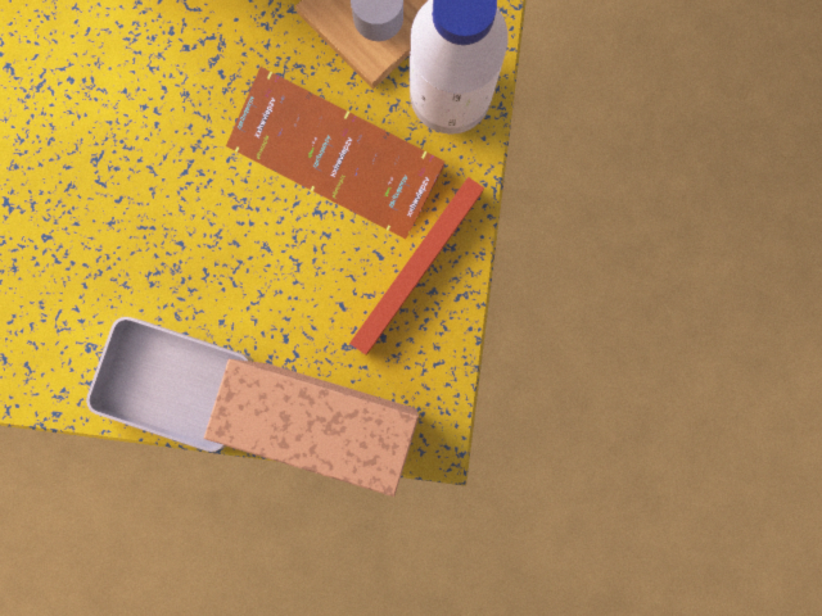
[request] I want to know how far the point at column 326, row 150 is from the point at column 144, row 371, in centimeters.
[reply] 17 cm
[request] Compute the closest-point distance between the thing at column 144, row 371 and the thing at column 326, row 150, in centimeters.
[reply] 11 cm
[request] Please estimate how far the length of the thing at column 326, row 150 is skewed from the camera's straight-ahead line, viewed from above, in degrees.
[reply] 67 degrees
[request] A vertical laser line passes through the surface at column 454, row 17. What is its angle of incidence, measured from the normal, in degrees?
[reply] 0 degrees
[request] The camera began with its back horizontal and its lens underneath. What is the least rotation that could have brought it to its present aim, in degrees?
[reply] 4 degrees
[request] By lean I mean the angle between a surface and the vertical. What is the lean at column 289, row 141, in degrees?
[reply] 72 degrees
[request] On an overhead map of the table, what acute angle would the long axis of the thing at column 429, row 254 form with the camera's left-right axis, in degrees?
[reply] 55 degrees
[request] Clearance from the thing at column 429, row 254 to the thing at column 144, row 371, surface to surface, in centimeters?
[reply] 6 cm
